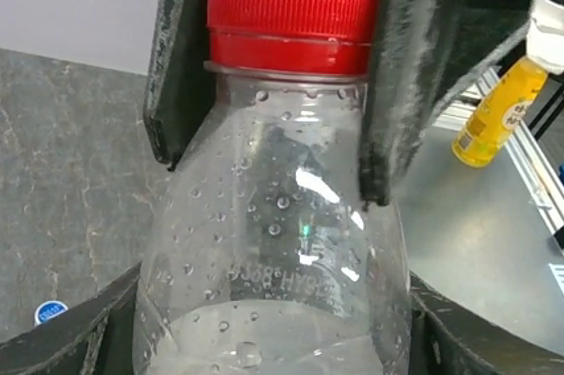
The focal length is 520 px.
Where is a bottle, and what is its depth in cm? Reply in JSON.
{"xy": [274, 314], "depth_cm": 8.8}
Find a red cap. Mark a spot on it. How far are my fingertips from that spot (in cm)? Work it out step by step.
Where the fingertips would meet: pixel (268, 262), depth ~ 14.9 cm
Red cap: pixel (285, 11), depth ~ 8.1 cm
Forward = object depth - fingertip depth = 8.1 - 14.9 = -6.8 cm
Right of the fingertips ~ 0.3 cm
Down from the fingertips ~ -4.8 cm
Straight-line distance = sqrt(forward**2 + right**2 + down**2) = sqrt((-6.8)**2 + 0.3**2 + (-4.8)**2) = 8.3 cm
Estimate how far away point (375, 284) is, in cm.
9.4
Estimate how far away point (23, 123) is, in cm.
63.9
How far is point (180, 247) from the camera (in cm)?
9.5
